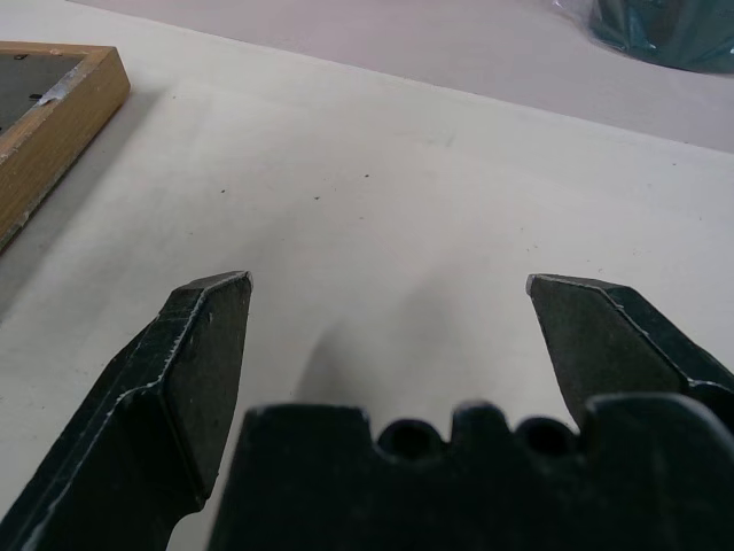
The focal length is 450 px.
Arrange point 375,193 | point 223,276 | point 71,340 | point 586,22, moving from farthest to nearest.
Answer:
point 586,22
point 375,193
point 71,340
point 223,276

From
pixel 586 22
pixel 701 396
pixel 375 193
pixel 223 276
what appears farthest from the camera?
pixel 586 22

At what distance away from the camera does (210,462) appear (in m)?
0.071

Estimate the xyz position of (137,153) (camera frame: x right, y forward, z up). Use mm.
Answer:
(-94, 188, 51)

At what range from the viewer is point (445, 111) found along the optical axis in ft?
0.695

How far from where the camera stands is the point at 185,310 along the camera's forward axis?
0.071 meters

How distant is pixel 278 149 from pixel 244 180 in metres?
0.023

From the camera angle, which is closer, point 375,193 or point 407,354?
point 407,354

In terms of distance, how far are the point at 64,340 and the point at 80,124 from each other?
0.315 ft

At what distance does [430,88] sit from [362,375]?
16.2cm

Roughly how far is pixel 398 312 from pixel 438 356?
19 mm

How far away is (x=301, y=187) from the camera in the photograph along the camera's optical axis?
174mm

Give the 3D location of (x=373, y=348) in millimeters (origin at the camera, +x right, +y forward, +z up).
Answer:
(4, 129, -21)

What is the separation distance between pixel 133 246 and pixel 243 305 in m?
0.077

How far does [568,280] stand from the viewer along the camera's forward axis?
89mm

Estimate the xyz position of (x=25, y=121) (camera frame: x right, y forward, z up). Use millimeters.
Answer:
(-119, 159, 55)

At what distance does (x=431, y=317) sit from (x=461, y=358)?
0.63 inches

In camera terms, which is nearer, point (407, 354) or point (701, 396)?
point (701, 396)

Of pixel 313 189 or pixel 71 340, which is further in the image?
pixel 313 189

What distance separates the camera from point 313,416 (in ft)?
0.181

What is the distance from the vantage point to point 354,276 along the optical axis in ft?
0.480

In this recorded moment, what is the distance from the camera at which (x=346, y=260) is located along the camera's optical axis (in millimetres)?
151

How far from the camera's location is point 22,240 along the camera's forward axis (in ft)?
0.506
